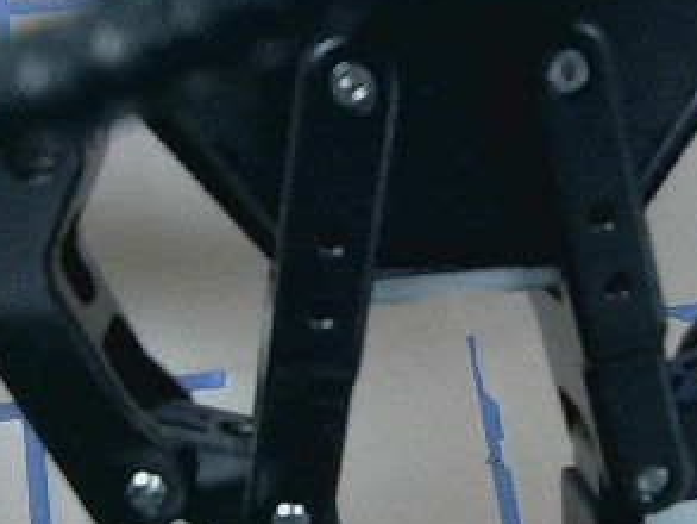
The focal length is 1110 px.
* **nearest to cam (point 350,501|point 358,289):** point 358,289
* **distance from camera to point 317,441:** 15.9 centimetres
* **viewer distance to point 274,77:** 15.0 centimetres
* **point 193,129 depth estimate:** 15.2 centimetres
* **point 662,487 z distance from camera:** 16.4 centimetres
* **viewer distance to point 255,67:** 15.0 centimetres
